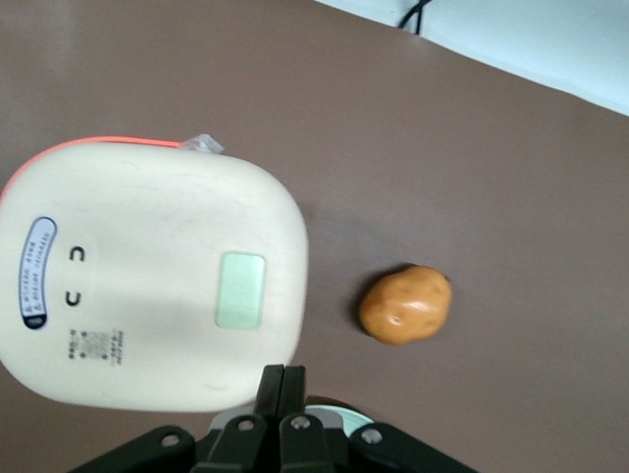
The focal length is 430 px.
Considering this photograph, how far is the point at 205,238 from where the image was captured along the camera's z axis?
0.823 feet

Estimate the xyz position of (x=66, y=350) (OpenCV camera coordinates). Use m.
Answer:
(-0.142, 0.065, 0.245)

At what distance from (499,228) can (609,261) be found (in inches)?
5.24

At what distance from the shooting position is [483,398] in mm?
459

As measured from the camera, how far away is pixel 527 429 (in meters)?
0.463

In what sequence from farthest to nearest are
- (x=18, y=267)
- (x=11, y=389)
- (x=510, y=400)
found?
(x=510, y=400) > (x=11, y=389) > (x=18, y=267)

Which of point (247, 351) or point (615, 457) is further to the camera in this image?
point (615, 457)

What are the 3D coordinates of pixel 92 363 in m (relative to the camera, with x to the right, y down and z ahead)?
(-0.128, 0.073, 0.246)

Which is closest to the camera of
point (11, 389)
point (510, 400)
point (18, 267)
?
point (18, 267)

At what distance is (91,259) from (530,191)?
42.7cm

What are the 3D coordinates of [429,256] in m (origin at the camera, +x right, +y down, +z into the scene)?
(0.121, 0.021, 0.454)

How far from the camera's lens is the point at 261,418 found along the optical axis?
4.47 inches

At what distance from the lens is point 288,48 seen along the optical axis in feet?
1.439

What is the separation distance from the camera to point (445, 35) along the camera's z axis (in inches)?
17.99

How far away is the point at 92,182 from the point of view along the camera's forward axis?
24.7 cm

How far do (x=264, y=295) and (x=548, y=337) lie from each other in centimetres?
36.1

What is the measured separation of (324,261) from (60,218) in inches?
10.07

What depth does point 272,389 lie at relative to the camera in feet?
0.442

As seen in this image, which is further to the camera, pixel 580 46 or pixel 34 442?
pixel 580 46

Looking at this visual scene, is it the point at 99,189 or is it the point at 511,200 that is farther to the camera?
the point at 511,200

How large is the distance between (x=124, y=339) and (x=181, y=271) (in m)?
0.051

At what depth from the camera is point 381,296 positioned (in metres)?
0.403

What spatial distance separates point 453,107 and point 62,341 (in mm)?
410
